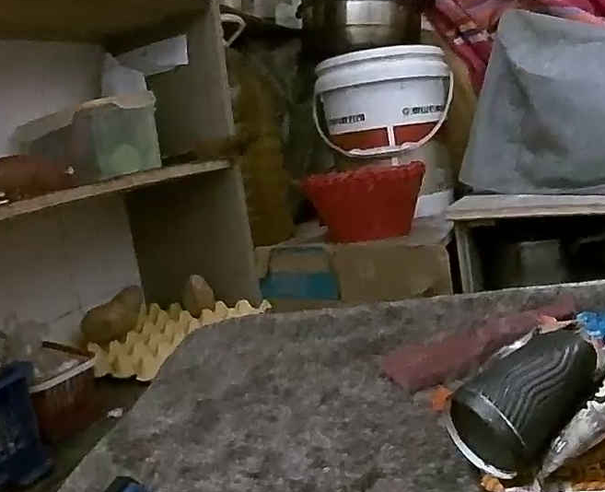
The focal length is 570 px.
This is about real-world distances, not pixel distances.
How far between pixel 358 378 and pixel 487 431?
0.198 meters

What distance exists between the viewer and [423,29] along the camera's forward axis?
1.370 meters

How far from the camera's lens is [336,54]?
1205 millimetres

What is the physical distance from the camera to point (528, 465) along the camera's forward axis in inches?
10.29

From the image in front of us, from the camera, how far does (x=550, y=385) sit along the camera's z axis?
0.264 m

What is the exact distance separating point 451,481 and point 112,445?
0.269m

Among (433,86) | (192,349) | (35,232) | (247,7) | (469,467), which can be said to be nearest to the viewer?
(469,467)

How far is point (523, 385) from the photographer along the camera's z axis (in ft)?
0.878

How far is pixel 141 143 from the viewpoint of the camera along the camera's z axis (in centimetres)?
87.0

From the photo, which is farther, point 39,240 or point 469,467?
point 39,240

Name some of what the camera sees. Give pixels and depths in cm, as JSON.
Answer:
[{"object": "black cup", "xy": [525, 404], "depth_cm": 26.2}]

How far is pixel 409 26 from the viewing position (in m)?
1.211

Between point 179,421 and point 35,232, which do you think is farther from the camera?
point 35,232

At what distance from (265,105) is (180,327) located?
49.9 centimetres

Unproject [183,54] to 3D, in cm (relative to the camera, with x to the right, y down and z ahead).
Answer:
(-22.1, -34.9, 98.5)

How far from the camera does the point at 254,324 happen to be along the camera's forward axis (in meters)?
0.650

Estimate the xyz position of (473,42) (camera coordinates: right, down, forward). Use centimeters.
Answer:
(40.6, -51.6, 131.0)

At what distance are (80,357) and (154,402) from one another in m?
0.259
